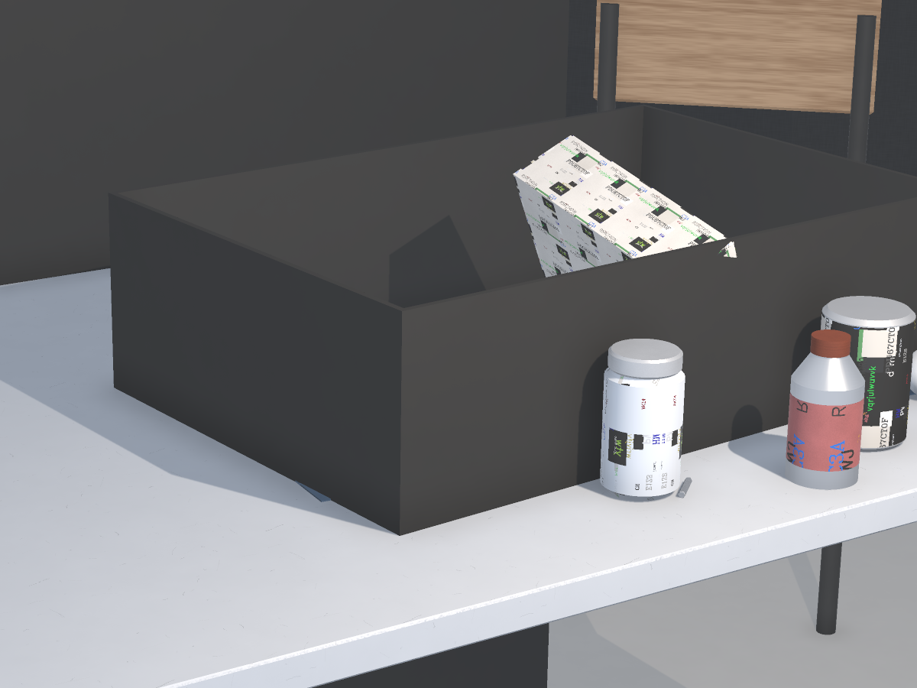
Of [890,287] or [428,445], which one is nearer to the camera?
[428,445]

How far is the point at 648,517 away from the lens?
5.800ft

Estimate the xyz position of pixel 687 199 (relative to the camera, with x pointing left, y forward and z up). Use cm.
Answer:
(-22.0, 229.6, 13.8)

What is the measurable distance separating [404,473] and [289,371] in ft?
0.474

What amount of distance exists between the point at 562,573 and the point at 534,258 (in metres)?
0.660

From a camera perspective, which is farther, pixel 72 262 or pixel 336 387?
pixel 72 262

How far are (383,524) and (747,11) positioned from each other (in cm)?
197.3

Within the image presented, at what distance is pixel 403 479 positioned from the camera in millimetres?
1715

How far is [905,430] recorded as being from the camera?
75.66 inches

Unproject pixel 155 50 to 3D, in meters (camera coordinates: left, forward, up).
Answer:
(0.294, 2.323, 0.285)

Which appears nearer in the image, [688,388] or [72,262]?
[688,388]

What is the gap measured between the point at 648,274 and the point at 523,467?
177 millimetres

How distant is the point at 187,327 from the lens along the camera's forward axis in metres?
1.909

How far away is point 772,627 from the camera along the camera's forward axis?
3.428 metres

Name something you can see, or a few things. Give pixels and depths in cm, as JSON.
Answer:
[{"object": "jar", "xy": [643, 420], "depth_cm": 177.3}]

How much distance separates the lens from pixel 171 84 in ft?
7.688

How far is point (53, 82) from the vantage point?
89.44 inches

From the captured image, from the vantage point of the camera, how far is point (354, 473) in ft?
5.769
